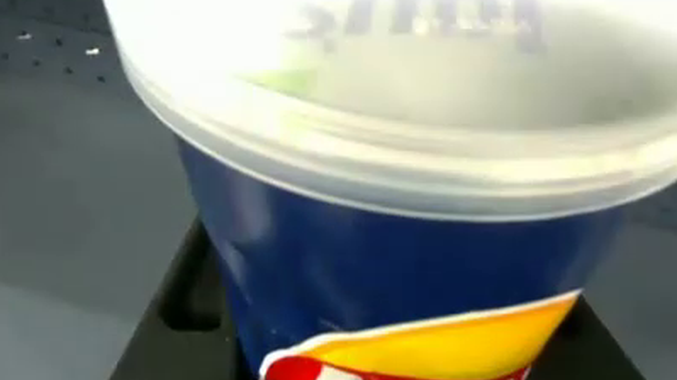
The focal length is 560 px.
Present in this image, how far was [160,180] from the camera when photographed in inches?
13.73

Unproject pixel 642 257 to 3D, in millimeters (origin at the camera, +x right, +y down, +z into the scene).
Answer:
(187, 42, 356)

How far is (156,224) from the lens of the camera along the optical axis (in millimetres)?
327

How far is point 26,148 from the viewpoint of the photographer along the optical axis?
1.163 feet

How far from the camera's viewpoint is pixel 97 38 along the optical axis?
1.202 ft

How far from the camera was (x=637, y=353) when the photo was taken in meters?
0.31

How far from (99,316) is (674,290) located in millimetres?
328

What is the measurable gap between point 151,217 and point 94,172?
0.06 m

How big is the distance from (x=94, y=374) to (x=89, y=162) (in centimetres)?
14.6

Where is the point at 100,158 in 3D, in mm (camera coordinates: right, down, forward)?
(-155, -20, 356)

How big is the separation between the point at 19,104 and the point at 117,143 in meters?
0.08

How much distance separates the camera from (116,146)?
364 mm

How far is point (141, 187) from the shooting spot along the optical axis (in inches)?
13.54

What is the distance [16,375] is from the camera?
25.9 cm

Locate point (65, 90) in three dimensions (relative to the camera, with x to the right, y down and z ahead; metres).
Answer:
(-0.198, -0.072, 0.394)

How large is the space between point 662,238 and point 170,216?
1.016ft

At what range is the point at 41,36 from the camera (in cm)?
37.6
